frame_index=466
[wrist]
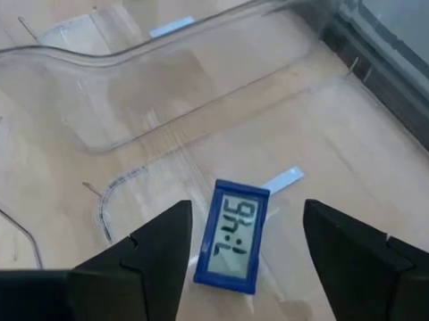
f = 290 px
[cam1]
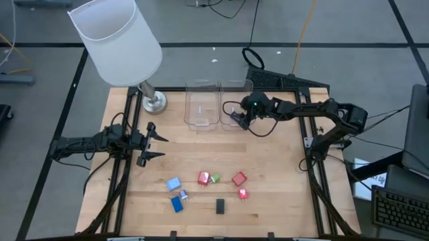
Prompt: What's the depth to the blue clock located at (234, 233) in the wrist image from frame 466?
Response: Maybe 6.6 in.

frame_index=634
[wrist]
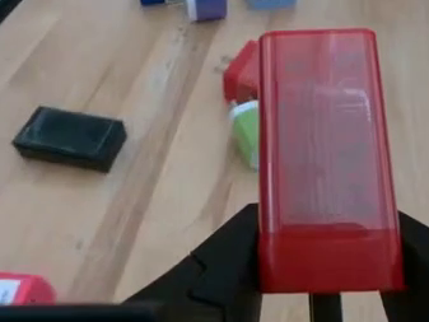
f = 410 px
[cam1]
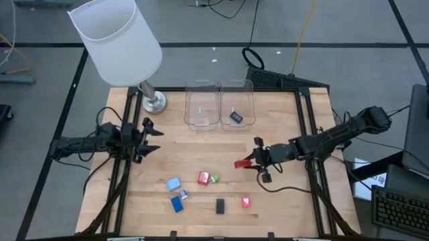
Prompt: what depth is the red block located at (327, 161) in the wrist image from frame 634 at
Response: It's roughly 3.0 in from the lens.

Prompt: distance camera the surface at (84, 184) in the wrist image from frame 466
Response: The camera is 7.9 in from the surface at (84, 184) in the wrist image from frame 466.

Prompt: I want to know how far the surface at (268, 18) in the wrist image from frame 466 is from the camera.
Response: Close to 10.8 in.

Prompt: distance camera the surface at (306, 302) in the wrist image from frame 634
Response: About 8.7 in from the camera.

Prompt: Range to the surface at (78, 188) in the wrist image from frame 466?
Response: About 7.9 in from the camera.

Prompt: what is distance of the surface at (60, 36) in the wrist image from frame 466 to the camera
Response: 10.3 in, roughly.

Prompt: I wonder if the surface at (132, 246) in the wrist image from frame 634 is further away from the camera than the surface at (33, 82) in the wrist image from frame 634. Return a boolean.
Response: False

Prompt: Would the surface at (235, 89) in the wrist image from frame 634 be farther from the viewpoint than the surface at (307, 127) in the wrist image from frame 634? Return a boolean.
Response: True

